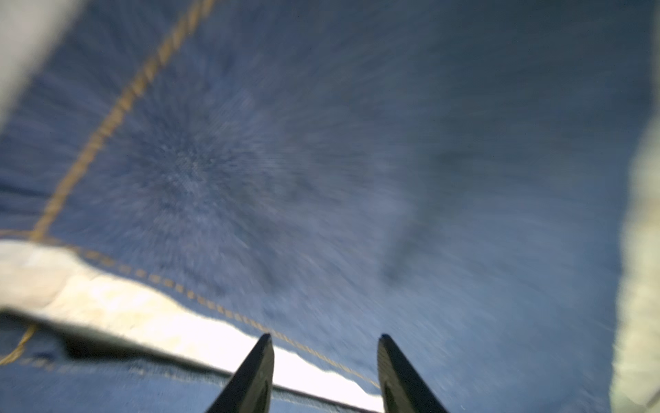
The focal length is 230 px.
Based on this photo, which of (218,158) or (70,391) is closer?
(218,158)

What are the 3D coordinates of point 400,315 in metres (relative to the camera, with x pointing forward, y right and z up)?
(0.121, 0.039, -0.051)

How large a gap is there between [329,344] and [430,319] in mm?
59

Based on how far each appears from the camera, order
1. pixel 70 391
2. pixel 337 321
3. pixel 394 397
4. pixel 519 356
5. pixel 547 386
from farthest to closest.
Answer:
1. pixel 547 386
2. pixel 519 356
3. pixel 70 391
4. pixel 337 321
5. pixel 394 397

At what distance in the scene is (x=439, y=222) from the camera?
0.270ft

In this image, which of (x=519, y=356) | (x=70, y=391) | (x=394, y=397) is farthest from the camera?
(x=519, y=356)

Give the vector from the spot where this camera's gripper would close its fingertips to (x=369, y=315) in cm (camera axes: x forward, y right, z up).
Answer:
(2.3, 2.2, 0.0)

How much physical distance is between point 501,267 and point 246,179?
11.1cm

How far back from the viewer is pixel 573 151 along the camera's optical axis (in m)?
0.068

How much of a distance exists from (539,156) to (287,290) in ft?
0.322

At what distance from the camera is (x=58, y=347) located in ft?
0.372

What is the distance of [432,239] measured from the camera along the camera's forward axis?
0.087 meters

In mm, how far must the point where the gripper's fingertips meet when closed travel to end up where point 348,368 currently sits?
85

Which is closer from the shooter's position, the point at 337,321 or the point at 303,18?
the point at 303,18

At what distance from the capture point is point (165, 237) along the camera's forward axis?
0.251ft

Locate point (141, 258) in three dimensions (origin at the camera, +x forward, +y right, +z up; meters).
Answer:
(0.082, -0.065, -0.016)

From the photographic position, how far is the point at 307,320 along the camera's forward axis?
0.384 ft

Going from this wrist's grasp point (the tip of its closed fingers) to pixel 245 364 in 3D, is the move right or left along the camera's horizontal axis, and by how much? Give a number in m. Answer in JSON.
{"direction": "left", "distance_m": 0.026}

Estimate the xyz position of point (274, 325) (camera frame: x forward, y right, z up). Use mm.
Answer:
(118, -26, -55)

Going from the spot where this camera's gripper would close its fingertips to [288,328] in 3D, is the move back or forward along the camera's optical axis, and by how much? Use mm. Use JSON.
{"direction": "forward", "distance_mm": 26}

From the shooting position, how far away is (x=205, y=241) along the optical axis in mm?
79

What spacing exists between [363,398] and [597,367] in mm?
210

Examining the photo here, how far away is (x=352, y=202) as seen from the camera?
0.241 ft

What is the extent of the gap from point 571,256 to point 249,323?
0.488ft

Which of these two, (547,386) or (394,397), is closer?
(394,397)

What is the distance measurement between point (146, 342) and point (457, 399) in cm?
27.9

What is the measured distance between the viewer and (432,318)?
0.126 metres
